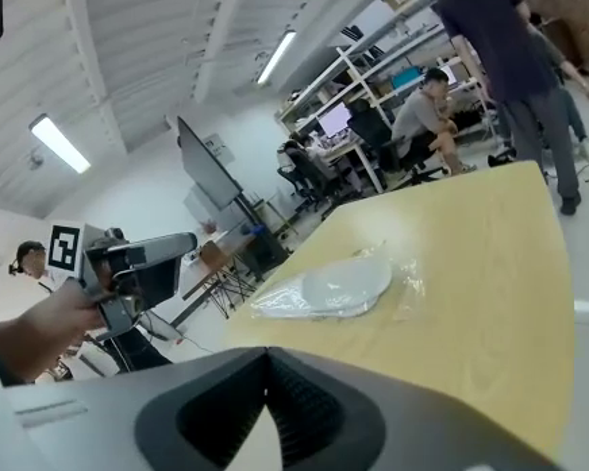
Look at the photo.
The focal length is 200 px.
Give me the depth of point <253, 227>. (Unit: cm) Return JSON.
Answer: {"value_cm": 212}
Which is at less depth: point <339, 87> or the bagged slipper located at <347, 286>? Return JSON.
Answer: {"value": "bagged slipper located at <347, 286>"}
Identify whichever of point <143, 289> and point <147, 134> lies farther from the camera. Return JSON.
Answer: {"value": "point <147, 134>"}
